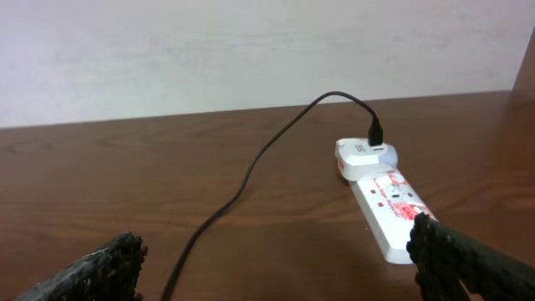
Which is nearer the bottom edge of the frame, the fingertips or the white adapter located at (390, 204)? The fingertips
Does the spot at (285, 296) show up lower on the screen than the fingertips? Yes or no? Yes
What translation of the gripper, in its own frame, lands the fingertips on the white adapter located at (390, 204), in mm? 138 millimetres to the right, then 108 millimetres down, then 175 millimetres forward
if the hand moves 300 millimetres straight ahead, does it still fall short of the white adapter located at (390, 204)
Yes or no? No
